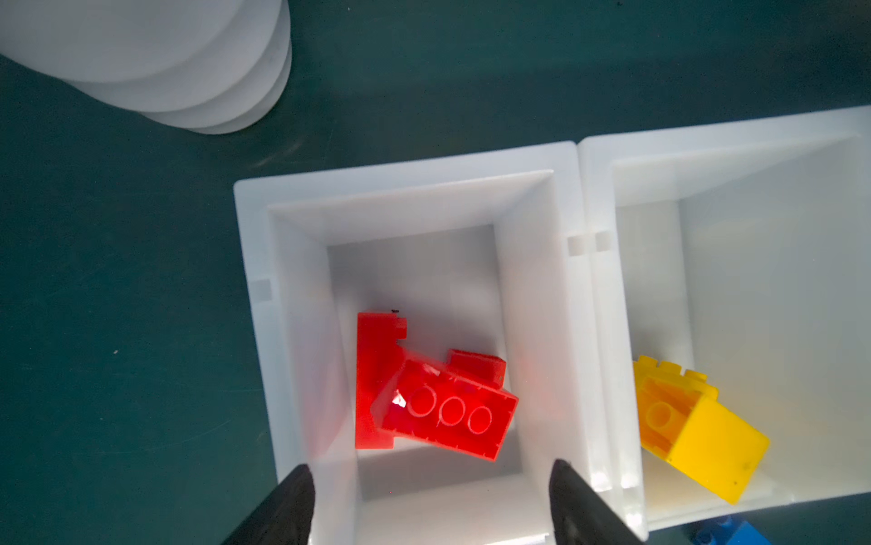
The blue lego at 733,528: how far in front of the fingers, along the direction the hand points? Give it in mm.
About 45 millimeters
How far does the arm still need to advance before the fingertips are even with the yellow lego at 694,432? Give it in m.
About 0.029 meters
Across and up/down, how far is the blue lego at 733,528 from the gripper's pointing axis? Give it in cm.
Right 19.1 centimeters, then down 11.7 centimeters
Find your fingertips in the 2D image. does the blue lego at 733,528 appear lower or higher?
Lower
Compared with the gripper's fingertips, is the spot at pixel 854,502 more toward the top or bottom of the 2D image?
Bottom
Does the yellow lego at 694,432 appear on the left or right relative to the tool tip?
Right
